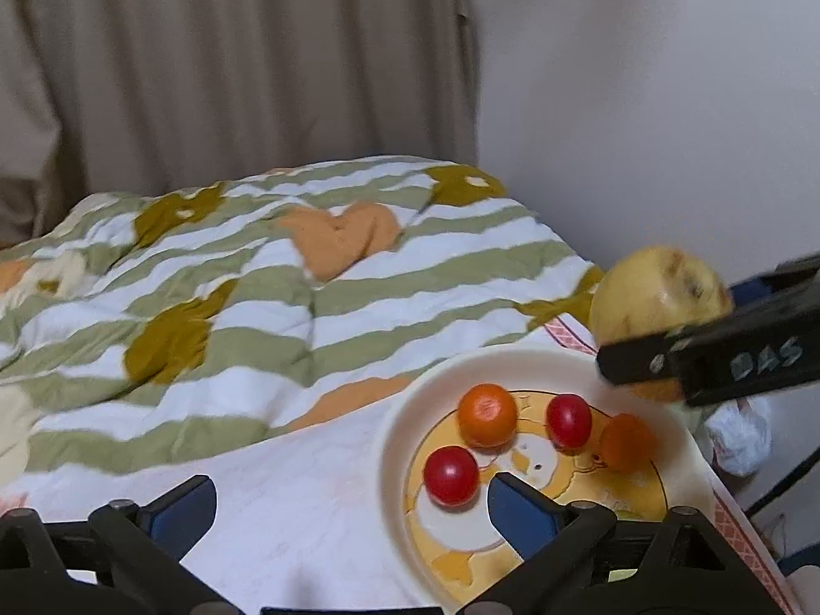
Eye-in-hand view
The z-distance from the camera to the plate at [446, 554] is two hundred twenty-five millimetres.
The estimated width of the red cherry tomato at [450, 467] is twenty-nine millimetres.
